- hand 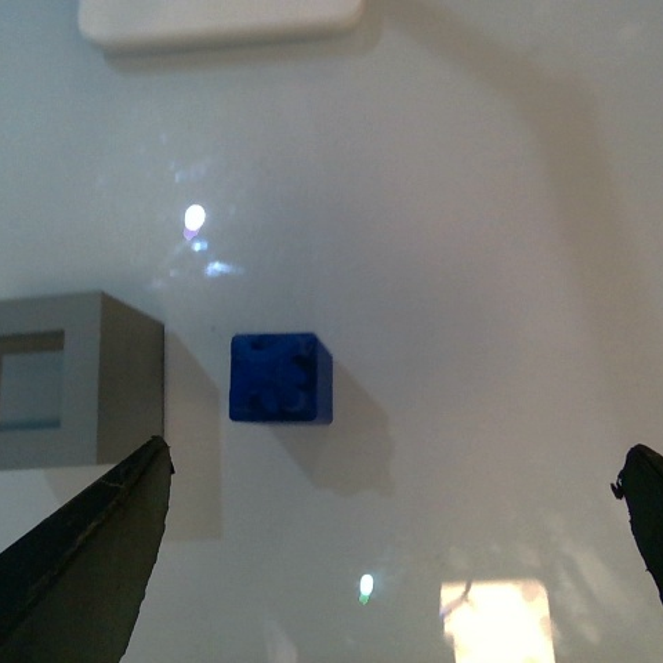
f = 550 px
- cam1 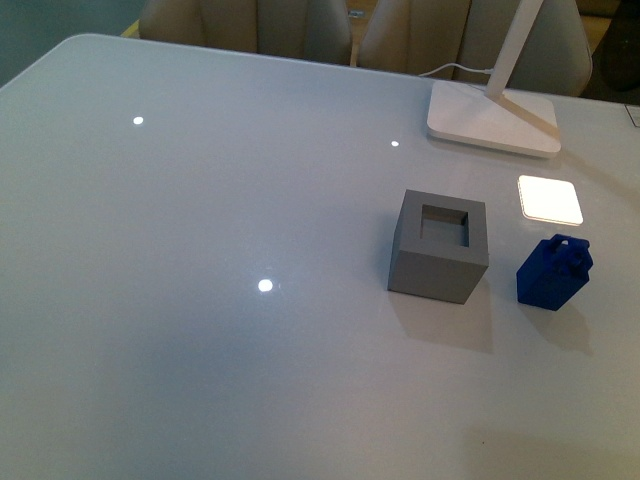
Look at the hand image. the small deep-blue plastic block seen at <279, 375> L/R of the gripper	left
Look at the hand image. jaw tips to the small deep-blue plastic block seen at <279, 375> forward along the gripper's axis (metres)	0.16
